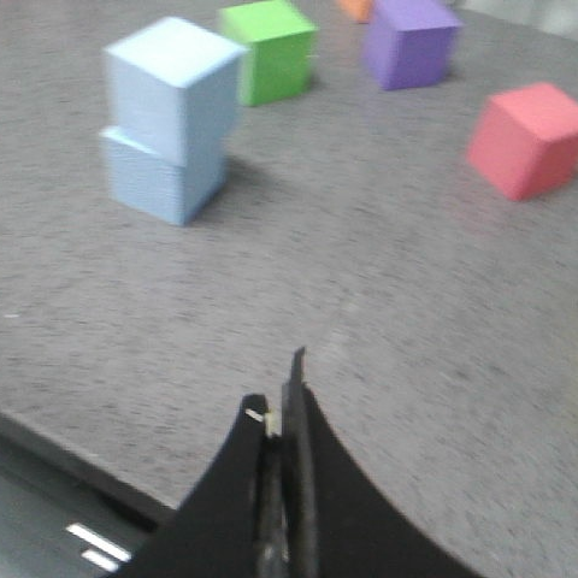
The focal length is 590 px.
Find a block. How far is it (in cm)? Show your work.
Pixel: (532, 135)
Edges: (485, 107), (574, 173)
Apparent size = √((574 - 485)² + (173 - 107)²) = 111 px
Real size ≈ 9.0 cm
Depth = focal length · real size / apparent size = 590 · 9.0 / 111 = 47.8 cm
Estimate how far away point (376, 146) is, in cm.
50.8
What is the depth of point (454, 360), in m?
0.37
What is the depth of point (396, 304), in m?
0.40
